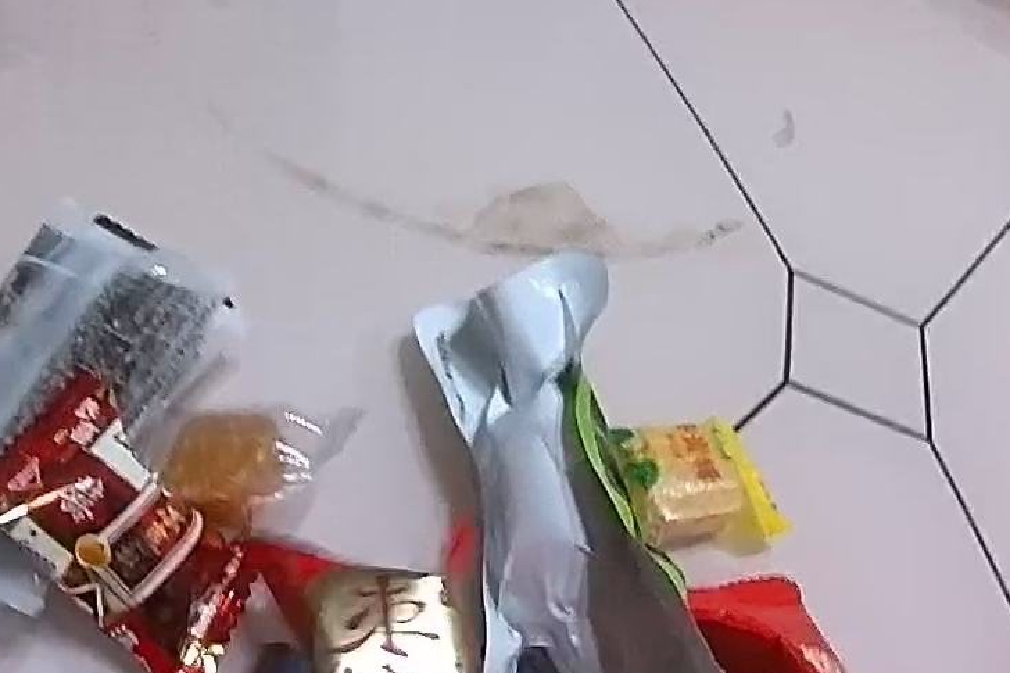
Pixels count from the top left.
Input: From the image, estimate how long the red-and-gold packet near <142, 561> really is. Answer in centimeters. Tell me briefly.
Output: Roughly 5 cm at its longest.
